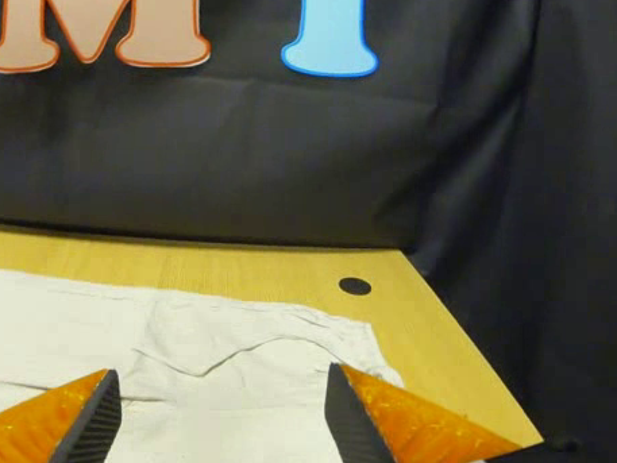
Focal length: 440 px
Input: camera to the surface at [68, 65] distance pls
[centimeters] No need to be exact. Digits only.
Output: 52
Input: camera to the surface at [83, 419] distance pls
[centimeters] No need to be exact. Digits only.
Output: 11
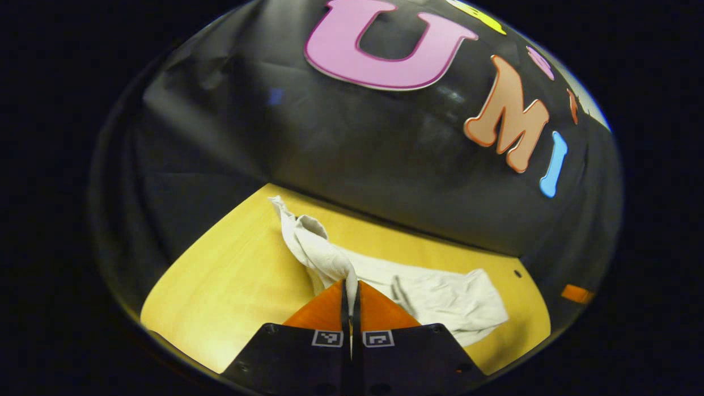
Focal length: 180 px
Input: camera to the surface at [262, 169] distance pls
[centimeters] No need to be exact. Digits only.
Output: 41
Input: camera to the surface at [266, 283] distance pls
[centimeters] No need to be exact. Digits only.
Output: 22
